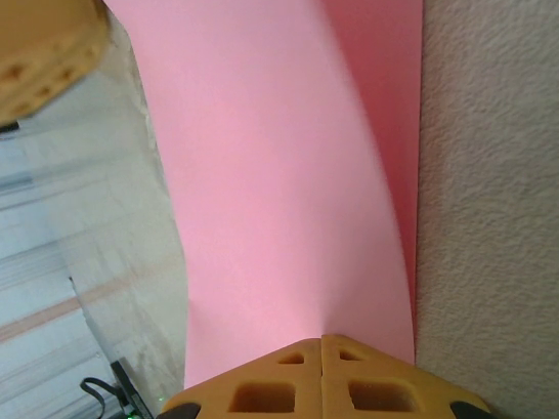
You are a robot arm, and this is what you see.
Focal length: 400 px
**Which way and how far, on each of its three axes, should the hand travel to reach the pink sheet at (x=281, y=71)? Report lengths in cm.**
Go 0.8cm to the left, 6.3cm up and 0.3cm forward.

